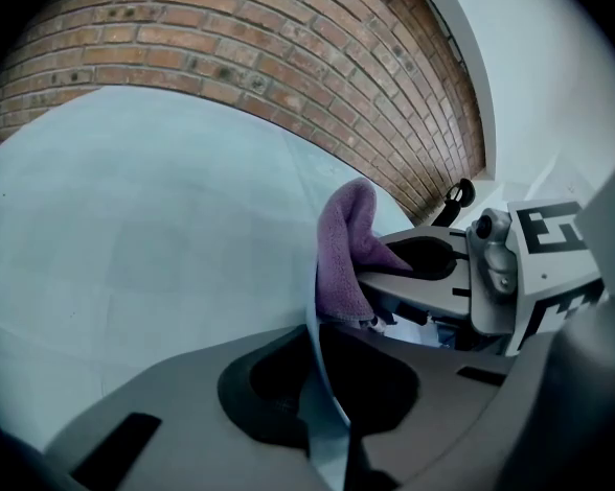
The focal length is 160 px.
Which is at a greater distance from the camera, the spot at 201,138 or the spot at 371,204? spot at 201,138
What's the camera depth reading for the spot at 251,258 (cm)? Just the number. 13.0
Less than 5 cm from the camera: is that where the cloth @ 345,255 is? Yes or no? no
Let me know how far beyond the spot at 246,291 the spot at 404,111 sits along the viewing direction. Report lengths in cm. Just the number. 31.2
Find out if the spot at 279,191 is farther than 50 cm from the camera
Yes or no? no
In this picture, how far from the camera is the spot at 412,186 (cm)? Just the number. 76.0
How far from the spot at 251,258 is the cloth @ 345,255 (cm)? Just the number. 7.7
